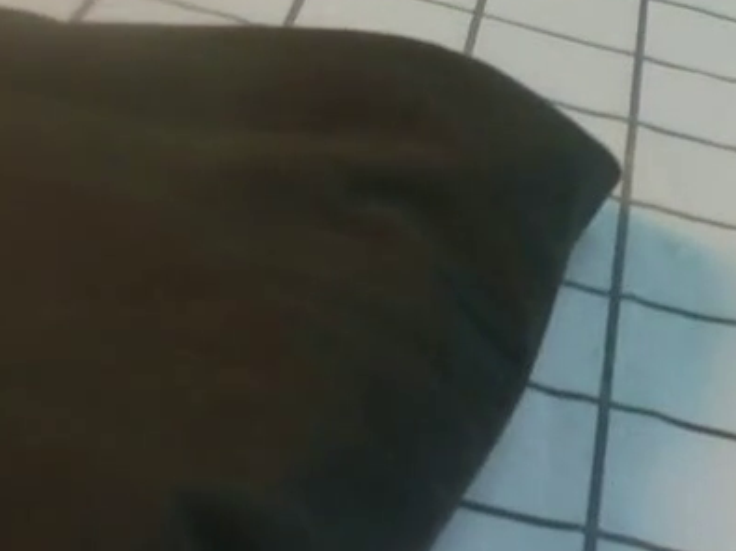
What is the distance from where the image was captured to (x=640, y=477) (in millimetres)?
343

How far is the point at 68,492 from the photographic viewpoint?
0.246 metres

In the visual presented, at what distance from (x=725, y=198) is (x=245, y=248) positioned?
17.2 cm

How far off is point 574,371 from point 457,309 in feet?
0.210

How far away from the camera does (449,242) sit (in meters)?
0.324

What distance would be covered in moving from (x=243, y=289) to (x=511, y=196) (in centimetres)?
6.6

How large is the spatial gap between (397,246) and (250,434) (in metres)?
0.062

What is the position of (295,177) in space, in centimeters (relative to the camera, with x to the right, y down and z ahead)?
(-1.4, -1.9, 33.1)

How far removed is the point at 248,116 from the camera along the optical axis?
359 millimetres

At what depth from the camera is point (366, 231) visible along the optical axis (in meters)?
0.319

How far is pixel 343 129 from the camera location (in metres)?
0.349

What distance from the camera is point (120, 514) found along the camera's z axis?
0.801ft

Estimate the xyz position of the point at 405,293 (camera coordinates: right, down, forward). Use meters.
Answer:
(0.007, 0.003, 0.309)

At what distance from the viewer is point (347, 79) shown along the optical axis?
1.183 ft

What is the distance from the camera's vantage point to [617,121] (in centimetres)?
46.2

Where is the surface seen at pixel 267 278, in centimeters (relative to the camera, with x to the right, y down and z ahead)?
(-1.7, 0.1, 30.4)

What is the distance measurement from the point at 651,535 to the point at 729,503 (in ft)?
0.071
